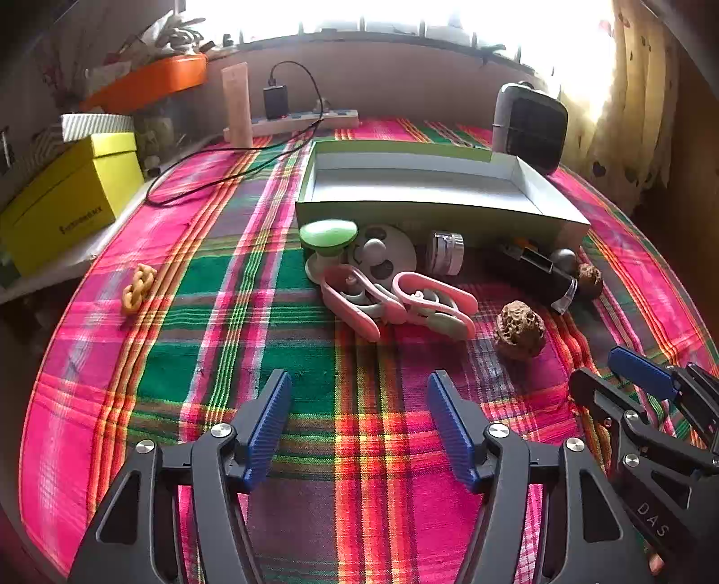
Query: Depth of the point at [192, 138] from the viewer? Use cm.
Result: 44.4
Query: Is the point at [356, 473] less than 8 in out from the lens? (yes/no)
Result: Yes
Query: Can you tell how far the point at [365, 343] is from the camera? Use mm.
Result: 139
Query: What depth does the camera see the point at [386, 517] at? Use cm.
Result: 8.5
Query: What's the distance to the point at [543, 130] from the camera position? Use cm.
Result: 27.0
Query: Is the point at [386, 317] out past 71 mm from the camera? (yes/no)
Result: Yes
